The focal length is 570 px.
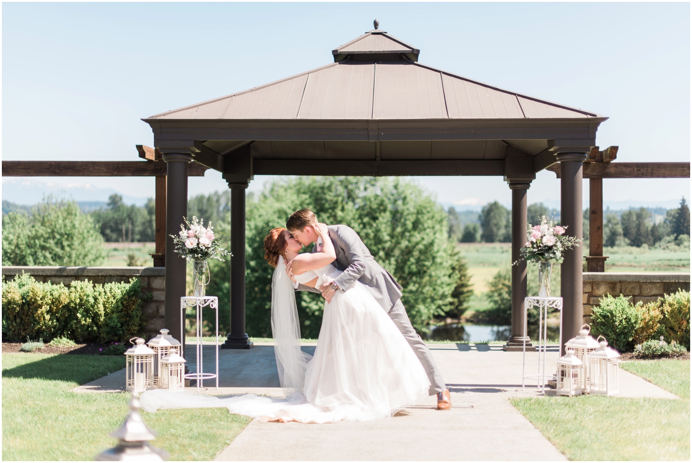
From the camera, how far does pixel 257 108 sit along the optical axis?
21.2 feet

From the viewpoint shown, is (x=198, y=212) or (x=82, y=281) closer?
(x=82, y=281)

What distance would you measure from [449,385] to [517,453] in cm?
246

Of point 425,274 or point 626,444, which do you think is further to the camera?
point 425,274

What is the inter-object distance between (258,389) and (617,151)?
264 inches

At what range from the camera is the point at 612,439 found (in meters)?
4.17

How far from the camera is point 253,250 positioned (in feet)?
79.6

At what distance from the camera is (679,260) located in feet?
90.5

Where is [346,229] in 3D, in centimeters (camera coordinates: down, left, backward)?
(-2, 0, -538)

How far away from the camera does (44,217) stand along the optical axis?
30.2 meters

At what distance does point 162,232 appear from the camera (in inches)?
378

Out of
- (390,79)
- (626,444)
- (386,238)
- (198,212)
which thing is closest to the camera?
(626,444)

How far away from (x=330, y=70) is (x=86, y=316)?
5.35 m

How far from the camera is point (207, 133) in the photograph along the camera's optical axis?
6.32m

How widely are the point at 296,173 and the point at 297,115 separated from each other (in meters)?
2.76

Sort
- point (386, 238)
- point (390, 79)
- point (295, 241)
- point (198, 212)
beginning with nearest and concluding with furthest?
point (295, 241), point (390, 79), point (386, 238), point (198, 212)

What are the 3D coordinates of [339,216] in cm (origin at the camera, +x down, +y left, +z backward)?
(-64, 26, -2419)

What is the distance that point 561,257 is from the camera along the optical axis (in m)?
5.90

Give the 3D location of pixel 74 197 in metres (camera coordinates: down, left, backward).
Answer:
(-1.89, 15.14, -31.72)

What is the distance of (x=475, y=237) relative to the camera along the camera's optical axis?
6700 centimetres

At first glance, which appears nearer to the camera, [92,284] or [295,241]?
[295,241]

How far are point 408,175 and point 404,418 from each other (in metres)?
4.64

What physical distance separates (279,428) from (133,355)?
2206mm
